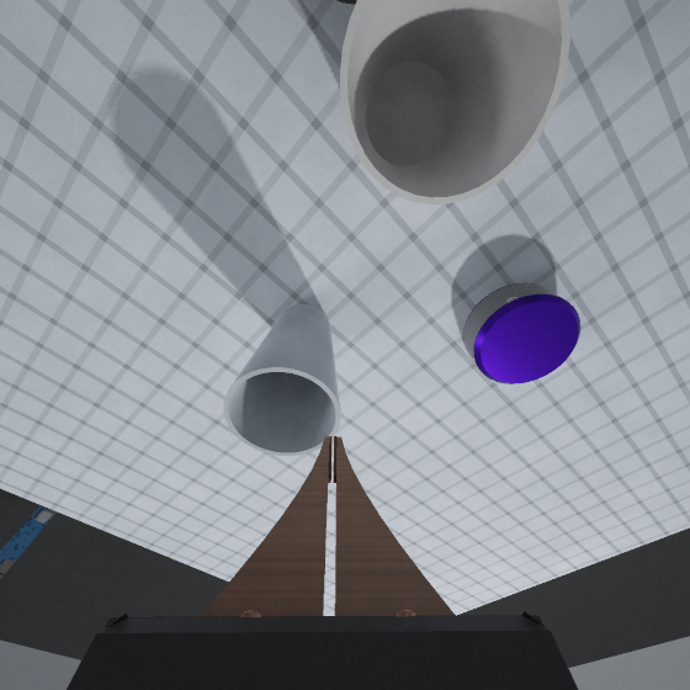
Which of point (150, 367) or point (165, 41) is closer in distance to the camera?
point (165, 41)

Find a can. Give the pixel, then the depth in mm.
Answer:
[521, 333], 248 mm

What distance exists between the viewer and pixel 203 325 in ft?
0.93

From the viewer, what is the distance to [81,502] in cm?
40.9

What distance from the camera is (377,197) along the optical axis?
0.23m

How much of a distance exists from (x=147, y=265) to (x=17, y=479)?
0.36 meters

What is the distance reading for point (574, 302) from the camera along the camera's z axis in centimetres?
27.2

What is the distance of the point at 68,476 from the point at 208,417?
8.57 inches

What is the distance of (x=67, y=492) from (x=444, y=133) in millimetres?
572

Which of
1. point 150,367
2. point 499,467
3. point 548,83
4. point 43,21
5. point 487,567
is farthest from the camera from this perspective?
point 487,567

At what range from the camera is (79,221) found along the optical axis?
0.24m

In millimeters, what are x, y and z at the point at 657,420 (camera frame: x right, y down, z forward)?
(345, 84, 342)

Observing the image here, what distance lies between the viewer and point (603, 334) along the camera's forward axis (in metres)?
0.29

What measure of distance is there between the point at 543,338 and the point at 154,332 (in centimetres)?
33.8

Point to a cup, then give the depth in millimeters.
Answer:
(284, 397), 238 millimeters

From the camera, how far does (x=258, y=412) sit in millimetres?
214

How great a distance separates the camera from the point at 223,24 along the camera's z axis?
18.4 centimetres

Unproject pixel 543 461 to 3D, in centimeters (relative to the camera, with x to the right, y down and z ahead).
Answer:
(24.1, 14.1, 37.4)
